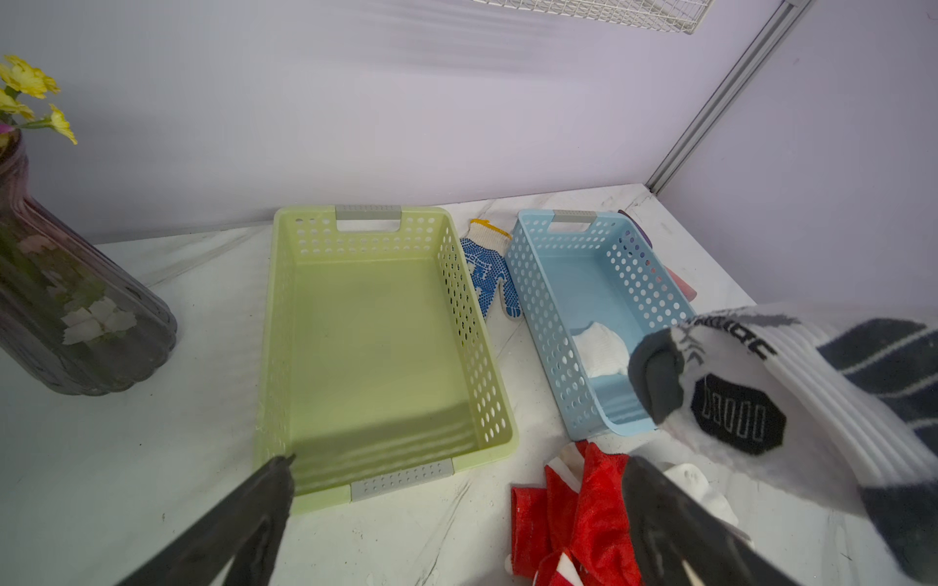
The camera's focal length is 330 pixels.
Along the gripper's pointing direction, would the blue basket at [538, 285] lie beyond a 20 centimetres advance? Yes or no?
yes
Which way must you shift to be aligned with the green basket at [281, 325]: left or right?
Left for the green basket at [281, 325].
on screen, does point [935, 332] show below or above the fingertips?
Point [935, 332] appears above the fingertips in the image.
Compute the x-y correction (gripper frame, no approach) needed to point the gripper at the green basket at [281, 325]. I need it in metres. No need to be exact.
It's 0.18 metres left and 0.09 metres down in the gripper's frame.
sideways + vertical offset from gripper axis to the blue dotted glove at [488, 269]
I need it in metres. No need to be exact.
Move 0.04 metres right and 0.12 metres down.
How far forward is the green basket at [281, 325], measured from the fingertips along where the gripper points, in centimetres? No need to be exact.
22 centimetres ahead.
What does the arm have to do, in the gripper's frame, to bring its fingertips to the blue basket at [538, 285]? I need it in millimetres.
In the end effector's own frame, reaching the blue basket at [538, 285] takes a move of 100 millimetres right, 102 millimetres down and 321 millimetres forward.
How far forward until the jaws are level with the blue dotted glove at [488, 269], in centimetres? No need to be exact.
About 40 centimetres, forward only.
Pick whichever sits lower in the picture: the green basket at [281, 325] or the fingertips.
The fingertips are lower in the picture.
